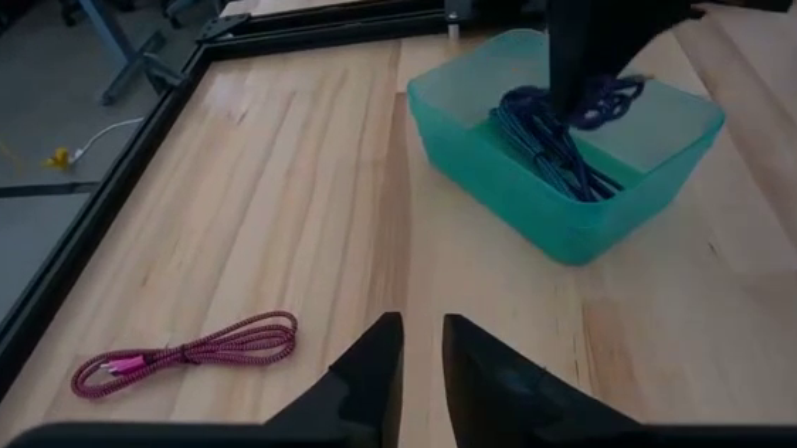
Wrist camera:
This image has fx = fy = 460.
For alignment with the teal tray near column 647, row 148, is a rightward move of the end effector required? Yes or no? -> yes
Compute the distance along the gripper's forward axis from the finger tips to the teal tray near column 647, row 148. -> 0.249 m
